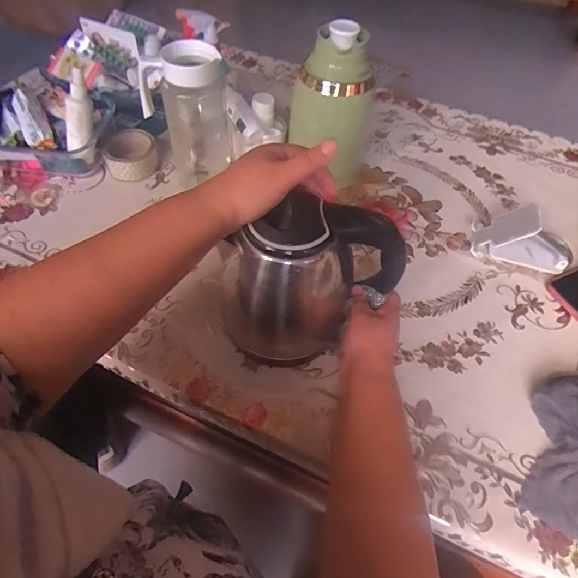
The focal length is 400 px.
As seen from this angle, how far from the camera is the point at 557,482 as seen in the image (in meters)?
0.426

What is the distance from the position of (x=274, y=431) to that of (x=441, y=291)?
0.306 metres

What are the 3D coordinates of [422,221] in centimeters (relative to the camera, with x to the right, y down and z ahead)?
(21.8, -11.1, 65.0)

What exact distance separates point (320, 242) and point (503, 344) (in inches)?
12.54

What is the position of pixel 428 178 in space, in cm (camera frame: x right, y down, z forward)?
(25.0, -19.9, 71.5)

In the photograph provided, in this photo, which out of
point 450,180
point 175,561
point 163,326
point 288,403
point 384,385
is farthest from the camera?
point 450,180

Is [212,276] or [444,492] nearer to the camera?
[444,492]

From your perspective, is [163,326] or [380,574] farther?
[163,326]

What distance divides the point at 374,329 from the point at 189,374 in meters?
0.226

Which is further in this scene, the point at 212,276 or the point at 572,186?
the point at 572,186

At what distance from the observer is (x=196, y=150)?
2.230ft

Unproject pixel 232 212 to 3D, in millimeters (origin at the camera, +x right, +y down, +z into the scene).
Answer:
(-50, -68, 351)

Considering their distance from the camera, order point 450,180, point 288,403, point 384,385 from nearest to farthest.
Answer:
point 384,385, point 288,403, point 450,180

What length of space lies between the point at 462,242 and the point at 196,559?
0.553 metres

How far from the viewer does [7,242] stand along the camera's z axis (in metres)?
0.579

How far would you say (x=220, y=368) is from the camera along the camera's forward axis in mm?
490

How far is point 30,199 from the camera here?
2.057ft

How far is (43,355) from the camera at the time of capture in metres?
0.315

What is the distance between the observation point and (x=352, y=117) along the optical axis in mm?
590

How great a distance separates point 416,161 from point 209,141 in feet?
1.249

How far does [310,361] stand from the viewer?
0.498m

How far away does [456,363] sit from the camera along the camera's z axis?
509 mm

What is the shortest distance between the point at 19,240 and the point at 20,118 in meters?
0.197
